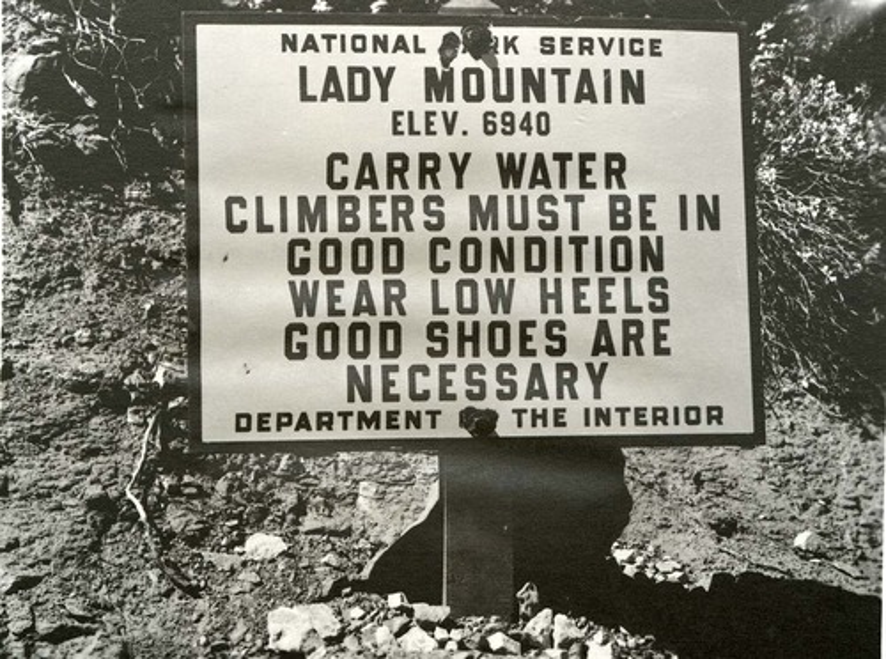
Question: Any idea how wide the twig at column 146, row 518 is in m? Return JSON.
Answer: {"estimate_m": 0.009}

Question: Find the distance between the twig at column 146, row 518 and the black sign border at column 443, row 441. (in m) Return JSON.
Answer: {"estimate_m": 0.283}

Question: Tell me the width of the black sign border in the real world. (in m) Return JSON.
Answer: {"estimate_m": 0.528}

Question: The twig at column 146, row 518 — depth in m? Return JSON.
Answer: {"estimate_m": 1.195}

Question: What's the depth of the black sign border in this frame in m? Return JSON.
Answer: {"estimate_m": 1.203}

